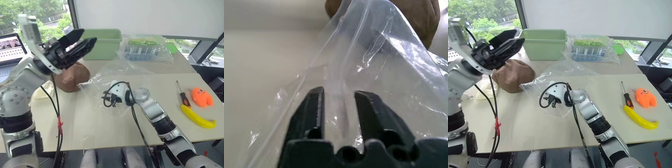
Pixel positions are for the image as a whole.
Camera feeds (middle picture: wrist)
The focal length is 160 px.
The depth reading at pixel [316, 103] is 3.2 in.
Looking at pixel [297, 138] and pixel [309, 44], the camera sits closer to pixel [297, 138].
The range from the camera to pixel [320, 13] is 9.1 in.
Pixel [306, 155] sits 2.1 in from the camera.
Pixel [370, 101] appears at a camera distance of 3.3 in.
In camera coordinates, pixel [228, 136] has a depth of 4.2 in.
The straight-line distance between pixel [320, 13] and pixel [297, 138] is 8.2 in.
